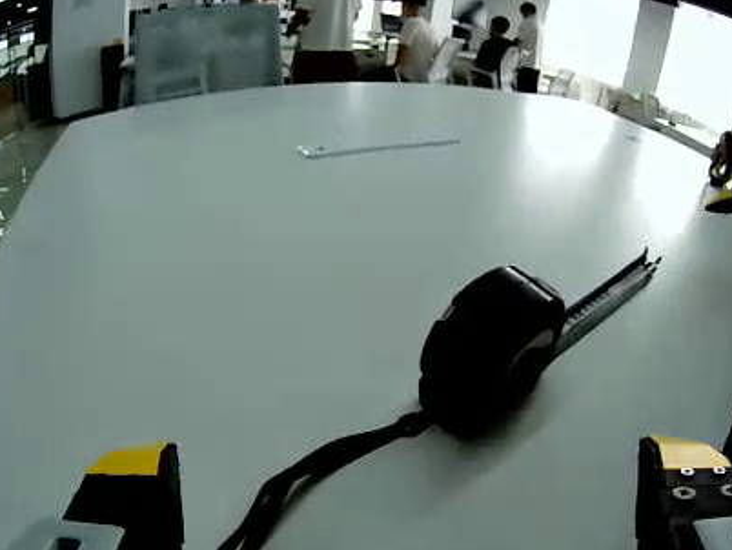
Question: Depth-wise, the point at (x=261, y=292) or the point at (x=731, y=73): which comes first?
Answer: The point at (x=261, y=292).

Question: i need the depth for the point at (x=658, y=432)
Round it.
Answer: About 19 cm.

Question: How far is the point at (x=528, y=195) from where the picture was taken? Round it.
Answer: About 48 cm.

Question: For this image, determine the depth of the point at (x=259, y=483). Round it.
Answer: About 17 cm.

